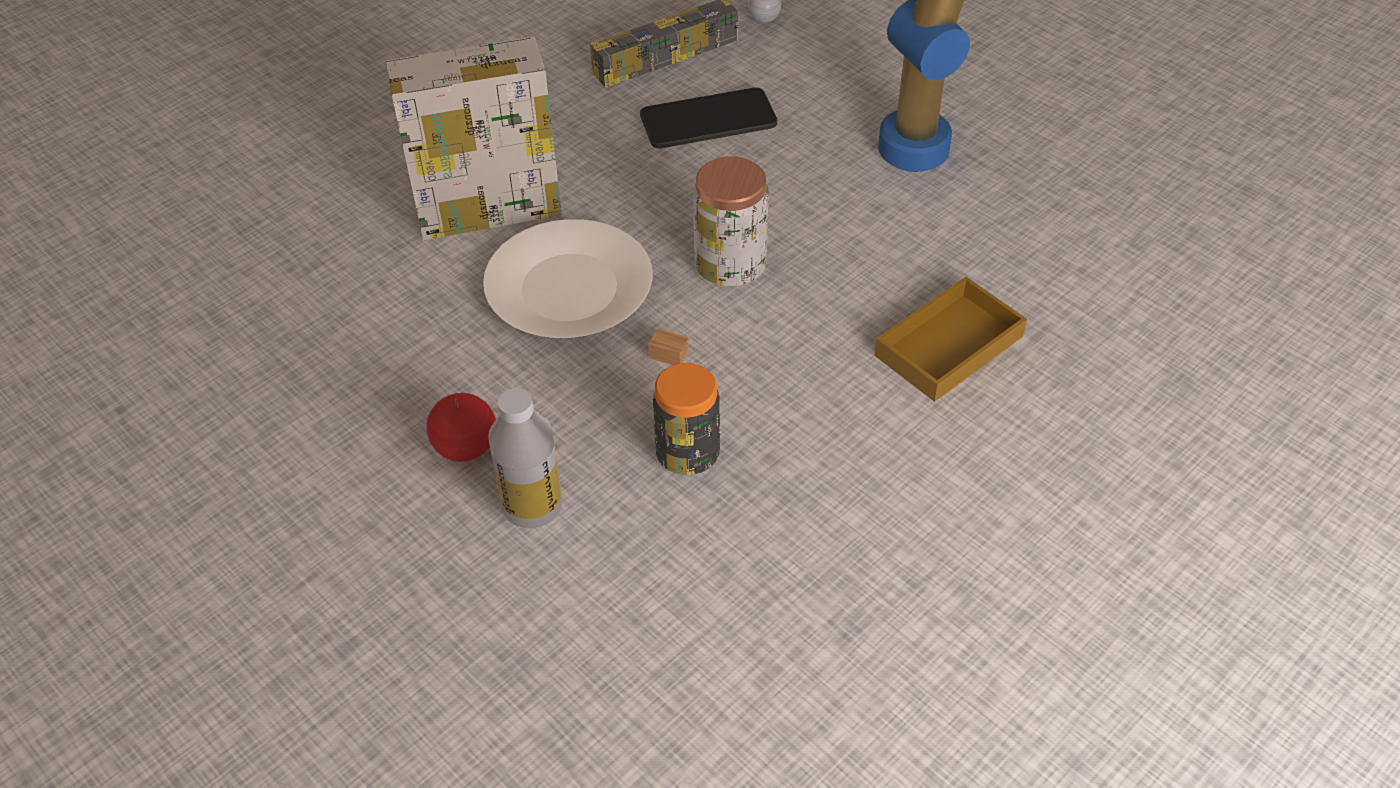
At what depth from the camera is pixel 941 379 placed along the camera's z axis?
1416mm

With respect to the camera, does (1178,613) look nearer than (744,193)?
Yes

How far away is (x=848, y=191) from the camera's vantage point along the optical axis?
5.391ft

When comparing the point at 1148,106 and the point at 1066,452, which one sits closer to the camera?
the point at 1066,452

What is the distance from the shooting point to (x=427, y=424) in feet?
4.470

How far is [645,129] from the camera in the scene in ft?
5.633

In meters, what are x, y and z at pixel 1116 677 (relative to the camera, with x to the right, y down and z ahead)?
(0.361, 0.245, 1.225)

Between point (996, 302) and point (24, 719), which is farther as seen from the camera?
point (996, 302)

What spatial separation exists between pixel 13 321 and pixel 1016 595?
1084mm

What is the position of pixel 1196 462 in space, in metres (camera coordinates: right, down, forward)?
(0.483, 0.067, 1.378)

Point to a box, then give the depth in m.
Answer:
[664,42], 1.776 m

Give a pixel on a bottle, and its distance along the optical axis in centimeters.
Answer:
(525,461), 125.9 centimeters

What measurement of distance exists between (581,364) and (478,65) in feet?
1.082

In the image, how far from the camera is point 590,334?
147.1 centimetres

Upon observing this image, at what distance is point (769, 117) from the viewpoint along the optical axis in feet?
5.646

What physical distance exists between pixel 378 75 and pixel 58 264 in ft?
1.506

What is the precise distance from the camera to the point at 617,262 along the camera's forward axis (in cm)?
155.8

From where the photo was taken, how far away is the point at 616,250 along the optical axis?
156.6 centimetres

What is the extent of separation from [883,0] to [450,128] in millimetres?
694
